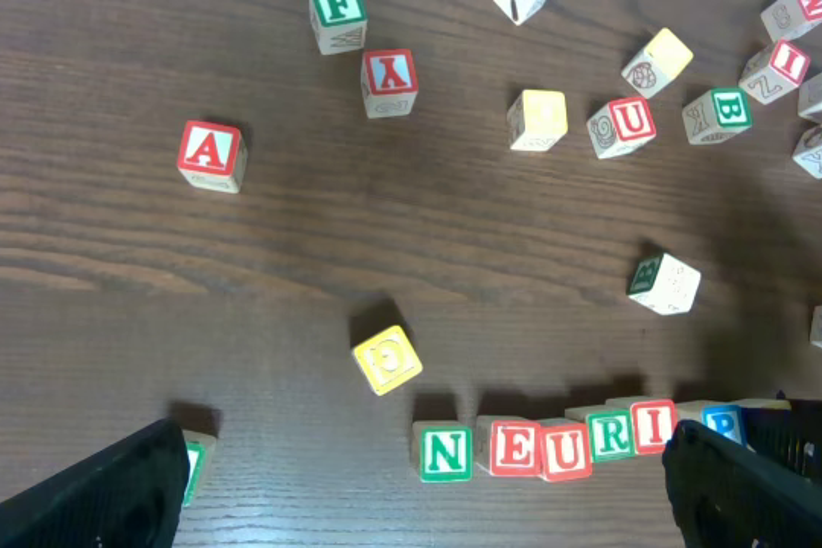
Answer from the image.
Prompt: How far would my fingertips travel in a straight line to get to the yellow block at (667, 50) in centimetres? Number only.
Response: 36.2

Prompt: Side offset from my fingertips to the yellow-sided cube at (385, 356) in centimetres? Number only. Positive means right.
Response: -2.0

Prompt: By how much should the gripper move forward to bring its tips level with the yellow-sided cube at (385, 356) in centimetres? Number only.
Response: 15.9

